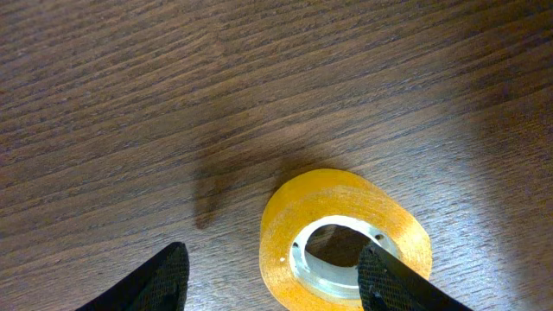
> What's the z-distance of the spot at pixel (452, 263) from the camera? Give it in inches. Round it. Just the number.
4
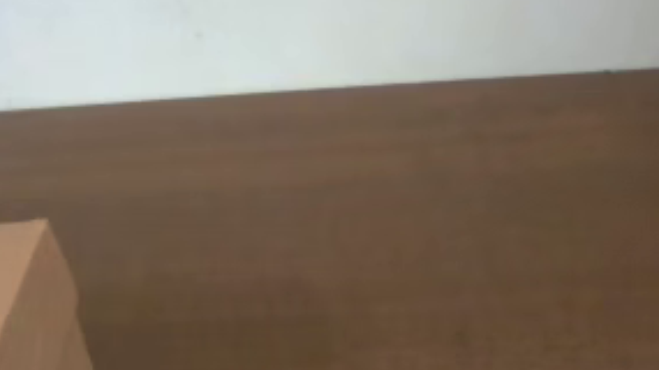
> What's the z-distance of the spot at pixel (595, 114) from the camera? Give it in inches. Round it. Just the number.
22
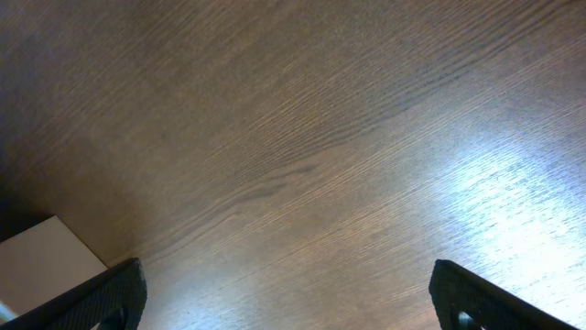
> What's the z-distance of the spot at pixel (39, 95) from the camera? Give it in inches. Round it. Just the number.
13
